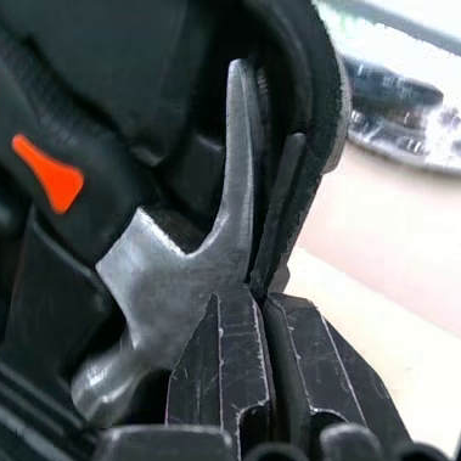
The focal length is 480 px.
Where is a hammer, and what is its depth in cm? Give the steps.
Location: (180, 279)
Edges: (132, 220), (229, 286)
Span in pixels = √((229 - 132)² + (286 - 220)²) = 117 px
True span ≈ 2.8 cm
Depth = focal length · true span / span in pixels = 480 · 2.8 / 117 = 11.5 cm
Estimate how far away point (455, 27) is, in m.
0.603
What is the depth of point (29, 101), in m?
0.114
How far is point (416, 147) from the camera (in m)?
0.404
